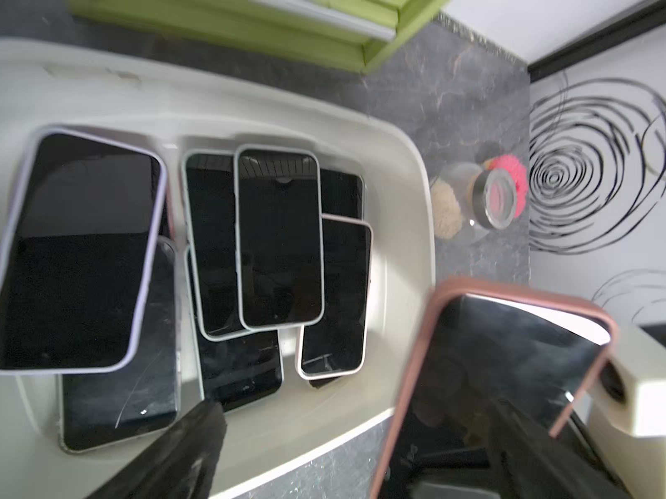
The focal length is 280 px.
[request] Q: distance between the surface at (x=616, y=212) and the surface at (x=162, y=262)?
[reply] Roughly 27.4 inches.
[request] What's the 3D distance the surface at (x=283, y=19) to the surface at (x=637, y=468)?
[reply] Roughly 15.1 inches.
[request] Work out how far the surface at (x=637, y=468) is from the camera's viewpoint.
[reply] Roughly 4.6 inches.
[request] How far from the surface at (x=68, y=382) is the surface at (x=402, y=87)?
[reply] Roughly 17.4 inches.
